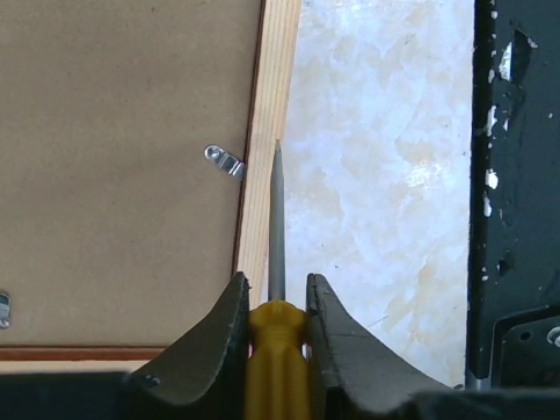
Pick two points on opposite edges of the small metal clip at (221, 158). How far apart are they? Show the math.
True size ≈ 2.2 cm
Edge pixels: (205, 148), (244, 173)
Size in the image = √((244 - 205)² + (173 - 148)²) = 46 px
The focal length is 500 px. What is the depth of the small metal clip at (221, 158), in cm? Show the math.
Distance from the camera = focal length · true size / size in the image = 500 · 2.2 / 46 = 23.9 cm
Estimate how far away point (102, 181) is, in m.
0.228
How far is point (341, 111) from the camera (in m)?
0.240
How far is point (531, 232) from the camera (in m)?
0.287
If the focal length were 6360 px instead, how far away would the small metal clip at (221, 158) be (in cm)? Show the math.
Distance from the camera = focal length · true size / size in the image = 6360 · 2.2 / 46 = 304.2 cm
